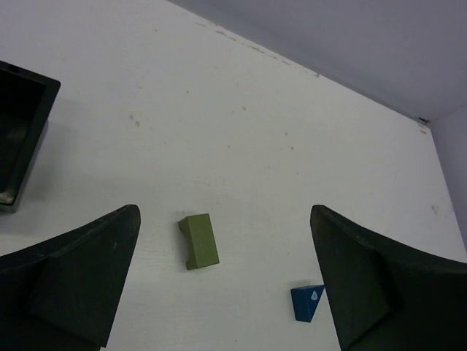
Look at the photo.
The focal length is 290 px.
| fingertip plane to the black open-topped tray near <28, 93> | 15.2 centimeters |
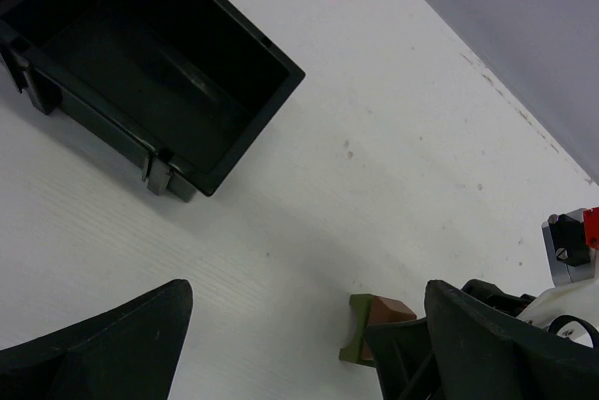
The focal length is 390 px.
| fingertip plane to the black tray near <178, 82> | 22.7 centimeters |
